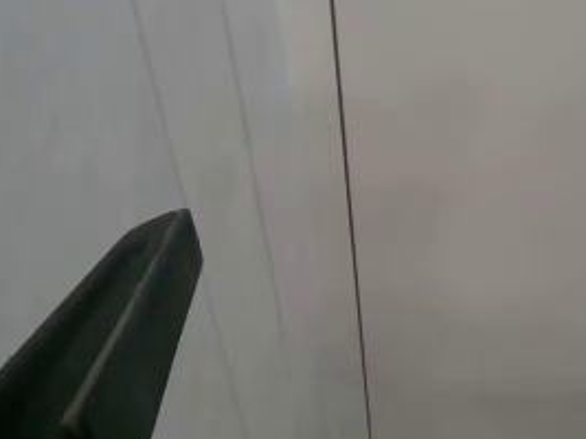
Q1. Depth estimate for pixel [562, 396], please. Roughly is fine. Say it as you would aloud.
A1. twenty-three inches

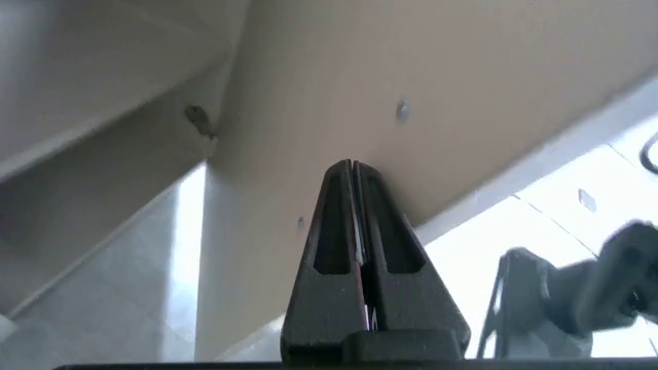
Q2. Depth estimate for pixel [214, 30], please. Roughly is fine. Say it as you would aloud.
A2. eighteen inches

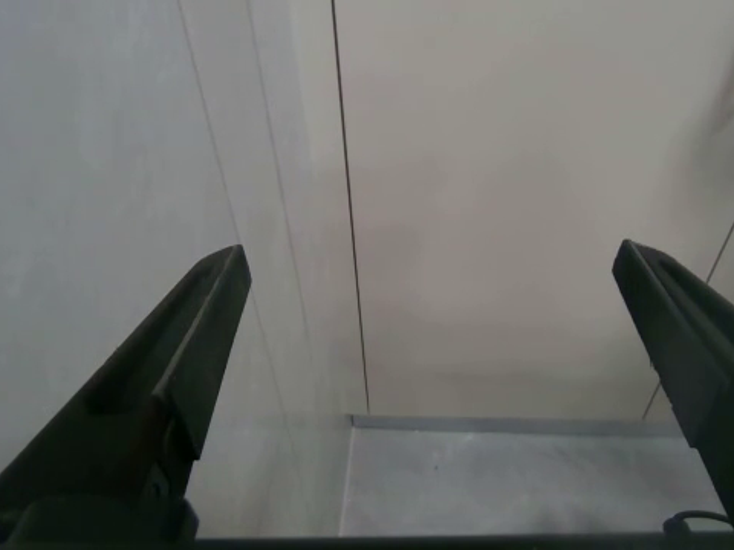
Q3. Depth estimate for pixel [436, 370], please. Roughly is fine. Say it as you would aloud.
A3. twenty-five inches

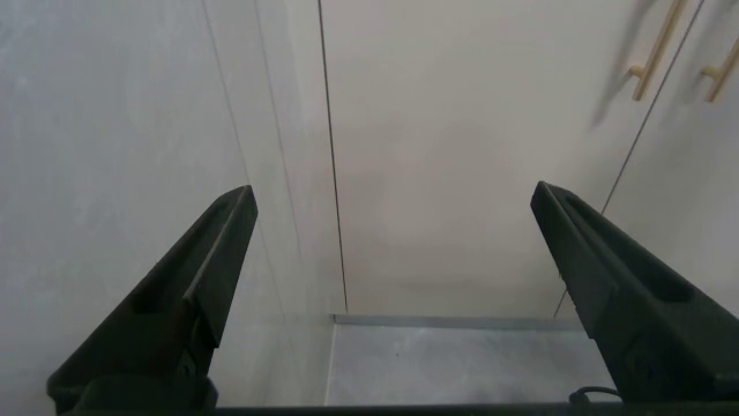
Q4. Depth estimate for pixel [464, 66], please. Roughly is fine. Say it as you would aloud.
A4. sixteen inches

